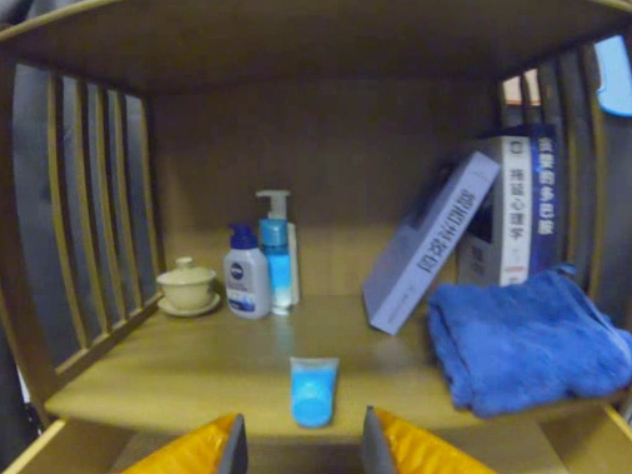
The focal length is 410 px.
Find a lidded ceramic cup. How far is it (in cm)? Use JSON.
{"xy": [186, 285], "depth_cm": 54.3}
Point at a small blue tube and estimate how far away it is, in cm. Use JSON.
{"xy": [312, 390], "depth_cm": 29.4}
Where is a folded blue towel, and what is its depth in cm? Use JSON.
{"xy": [528, 342], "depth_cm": 29.6}
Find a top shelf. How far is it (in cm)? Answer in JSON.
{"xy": [310, 15], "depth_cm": 31.9}
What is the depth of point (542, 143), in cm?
39.0
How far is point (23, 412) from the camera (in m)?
0.643
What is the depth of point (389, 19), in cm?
32.7
